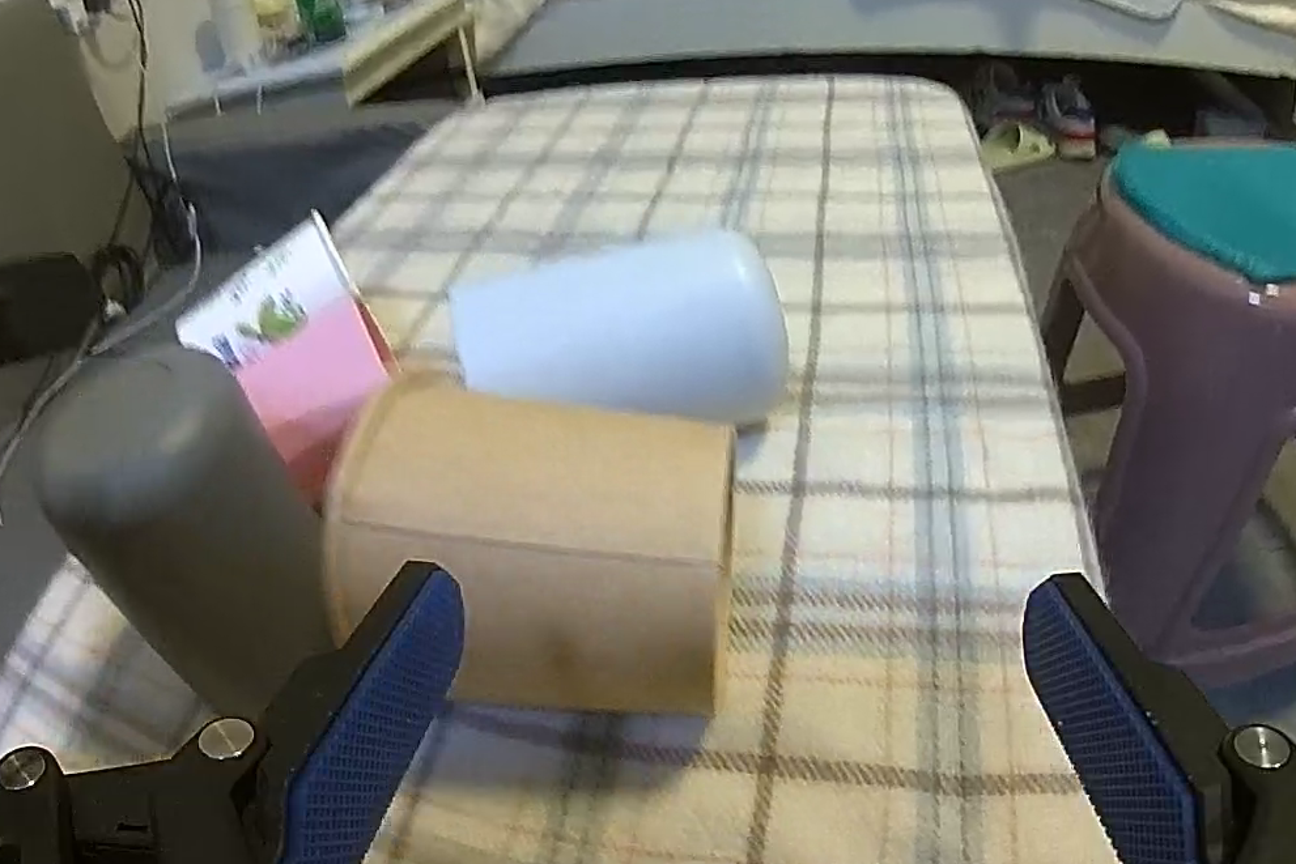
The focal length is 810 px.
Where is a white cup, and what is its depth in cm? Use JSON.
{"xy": [670, 323], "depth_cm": 24.6}
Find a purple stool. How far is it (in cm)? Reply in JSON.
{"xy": [1273, 294], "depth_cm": 41.3}
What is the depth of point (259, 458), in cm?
17.9
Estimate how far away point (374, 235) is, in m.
0.443
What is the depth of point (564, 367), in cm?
23.7
